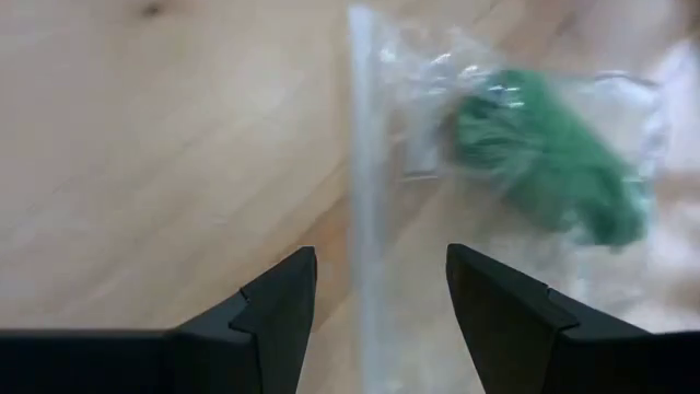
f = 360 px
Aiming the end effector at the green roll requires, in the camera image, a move up.
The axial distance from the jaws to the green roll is 67 mm.
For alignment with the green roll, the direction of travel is right.
